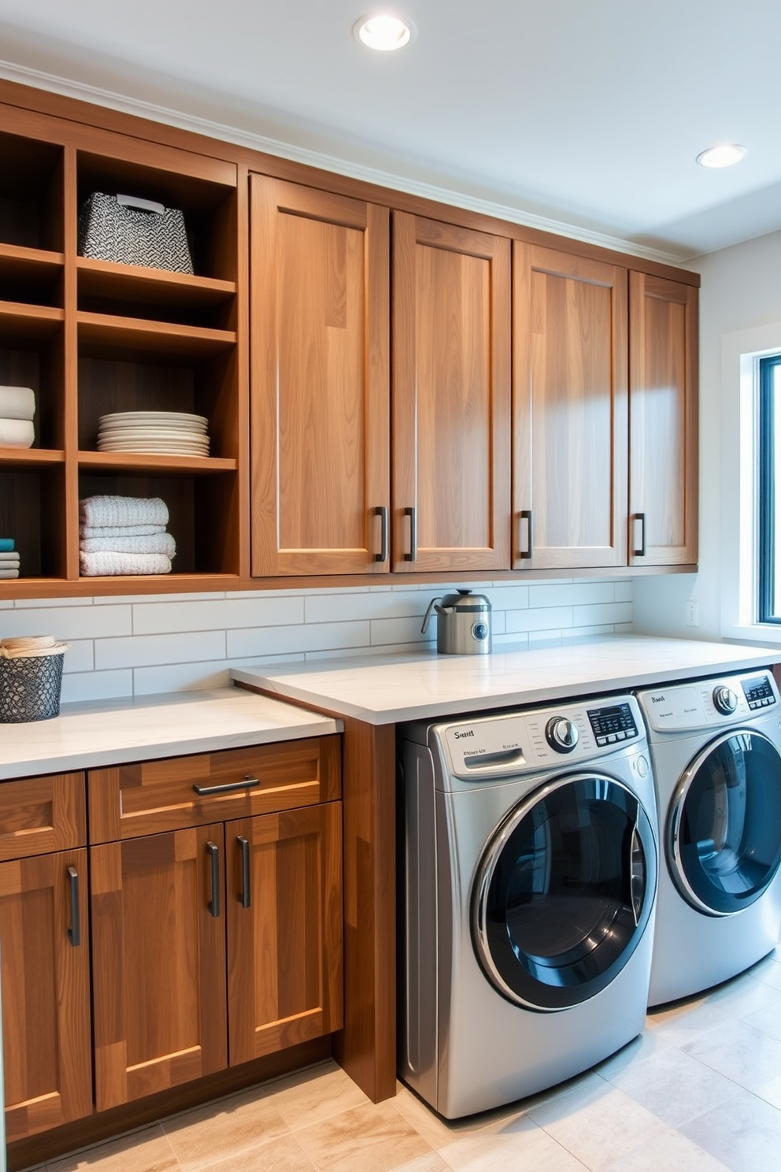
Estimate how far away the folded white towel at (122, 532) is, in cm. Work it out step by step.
Opposite edges: (79, 533), (166, 530)
True size ≈ 21.7 cm
Apparent size = sqrt((166 - 79)^2 + (533 - 530)^2) = 87 px
Focal length ≈ 820 px
Depth = focal length * true size / apparent size = 820 * 21.7 / 87 = 204.5 cm
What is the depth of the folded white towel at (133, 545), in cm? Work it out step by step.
Opposite edges: (80, 540), (175, 545)
True size ≈ 24.1 cm
Apparent size = sqrt((175 - 80)^2 + (545 - 540)^2) = 95 px
Depth = focal length * true size / apparent size = 820 * 24.1 / 95 = 208.0 cm
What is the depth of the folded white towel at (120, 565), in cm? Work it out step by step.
Opposite edges: (79, 563), (171, 563)
True size ≈ 22.7 cm
Apparent size = 171 - 79 = 92 px
Depth = focal length * true size / apparent size = 820 * 22.7 / 92 = 202.3 cm
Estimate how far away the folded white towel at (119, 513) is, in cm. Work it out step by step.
Opposite edges: (79, 511), (168, 511)
True size ≈ 22.4 cm
Apparent size = 168 - 79 = 89 px
Depth = focal length * true size / apparent size = 820 * 22.4 / 89 = 206.4 cm
